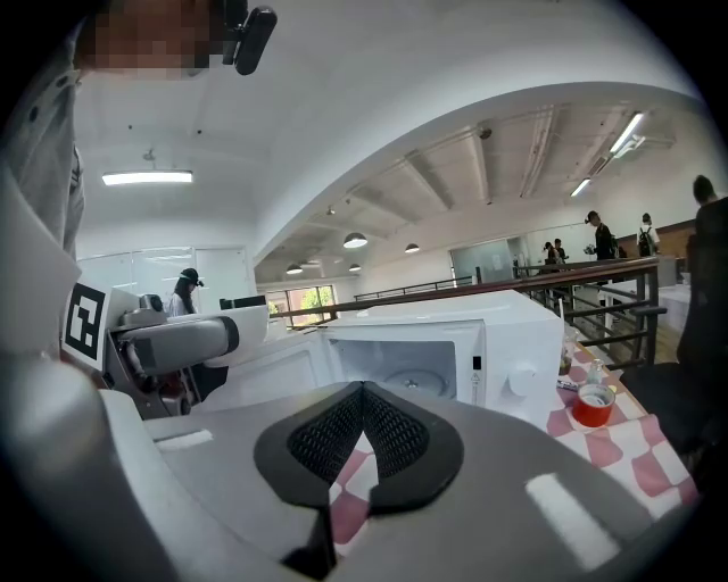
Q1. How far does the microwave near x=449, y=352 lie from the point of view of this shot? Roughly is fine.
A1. 46 centimeters

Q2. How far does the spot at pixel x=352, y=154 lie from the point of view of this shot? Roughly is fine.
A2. 130 centimeters

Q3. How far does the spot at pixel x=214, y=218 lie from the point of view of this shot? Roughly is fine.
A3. 240 centimeters

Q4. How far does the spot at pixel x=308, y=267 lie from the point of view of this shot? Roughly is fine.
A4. 509 centimeters

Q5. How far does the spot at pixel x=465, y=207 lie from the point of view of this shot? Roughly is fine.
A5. 428 centimeters

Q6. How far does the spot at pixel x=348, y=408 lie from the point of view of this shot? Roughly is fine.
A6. 9 centimeters

